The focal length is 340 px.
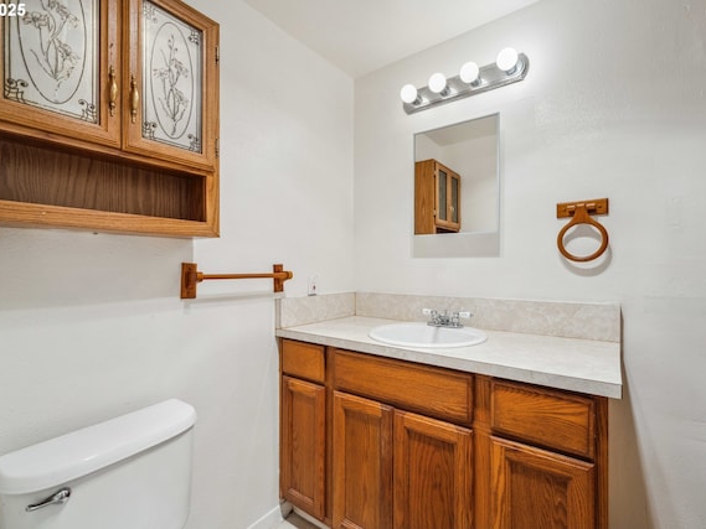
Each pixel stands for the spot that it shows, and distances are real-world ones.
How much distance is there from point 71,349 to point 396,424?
3.46 feet

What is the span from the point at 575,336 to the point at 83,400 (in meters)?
1.74

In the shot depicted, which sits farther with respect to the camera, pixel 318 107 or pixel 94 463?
pixel 318 107

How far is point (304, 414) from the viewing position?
4.99 feet

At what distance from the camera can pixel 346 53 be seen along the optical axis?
1848 mm

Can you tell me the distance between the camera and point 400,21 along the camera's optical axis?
5.22ft

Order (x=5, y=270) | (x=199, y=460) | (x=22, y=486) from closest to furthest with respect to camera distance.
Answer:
1. (x=22, y=486)
2. (x=5, y=270)
3. (x=199, y=460)

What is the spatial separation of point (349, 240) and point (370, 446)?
1124 mm

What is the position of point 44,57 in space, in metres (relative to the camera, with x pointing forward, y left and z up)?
(0.86, 0.74, 0.50)

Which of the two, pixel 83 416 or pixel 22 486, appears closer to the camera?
pixel 22 486

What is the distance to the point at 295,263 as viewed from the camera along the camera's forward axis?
1.73m

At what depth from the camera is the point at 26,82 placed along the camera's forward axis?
2.71 feet

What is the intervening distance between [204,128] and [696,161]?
1.71m

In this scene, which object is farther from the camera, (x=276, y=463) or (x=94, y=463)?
(x=276, y=463)

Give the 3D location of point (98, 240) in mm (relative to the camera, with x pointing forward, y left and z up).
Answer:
(1088, 779, 72)

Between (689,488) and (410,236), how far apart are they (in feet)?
4.78

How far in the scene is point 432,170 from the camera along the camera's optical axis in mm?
1760

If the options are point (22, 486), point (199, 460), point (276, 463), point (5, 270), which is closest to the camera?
point (22, 486)

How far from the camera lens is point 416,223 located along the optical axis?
1.83 meters

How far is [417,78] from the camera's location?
1832 mm

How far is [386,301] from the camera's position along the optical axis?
1.92m

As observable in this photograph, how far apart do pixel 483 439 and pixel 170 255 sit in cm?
123

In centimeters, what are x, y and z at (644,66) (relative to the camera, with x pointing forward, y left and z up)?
(125, -110, 75)
